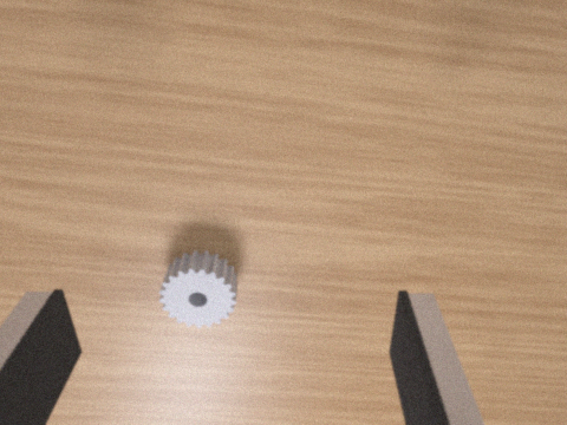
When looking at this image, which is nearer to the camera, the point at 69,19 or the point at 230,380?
the point at 69,19

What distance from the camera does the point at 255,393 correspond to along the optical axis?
0.197 m

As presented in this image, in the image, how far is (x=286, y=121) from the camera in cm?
13.8

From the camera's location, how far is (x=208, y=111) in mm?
137

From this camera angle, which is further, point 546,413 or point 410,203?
point 546,413

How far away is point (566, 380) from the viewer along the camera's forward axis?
19.8 centimetres

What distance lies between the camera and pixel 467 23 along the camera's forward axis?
126mm

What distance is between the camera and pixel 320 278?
168 mm

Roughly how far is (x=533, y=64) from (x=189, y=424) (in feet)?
0.620

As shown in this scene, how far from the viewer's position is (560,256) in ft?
0.542

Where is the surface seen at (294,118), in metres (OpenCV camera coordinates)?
(0.003, -0.027, 0.138)

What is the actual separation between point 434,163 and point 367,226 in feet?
0.096

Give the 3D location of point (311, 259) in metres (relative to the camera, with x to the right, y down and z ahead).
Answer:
(0.010, 0.016, 0.163)

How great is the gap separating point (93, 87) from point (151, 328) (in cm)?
9.0

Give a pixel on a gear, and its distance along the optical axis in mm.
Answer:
[203, 280], 154 mm

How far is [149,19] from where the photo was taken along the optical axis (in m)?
0.124

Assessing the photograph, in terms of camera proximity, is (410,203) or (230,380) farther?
(230,380)

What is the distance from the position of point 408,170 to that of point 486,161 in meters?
0.024
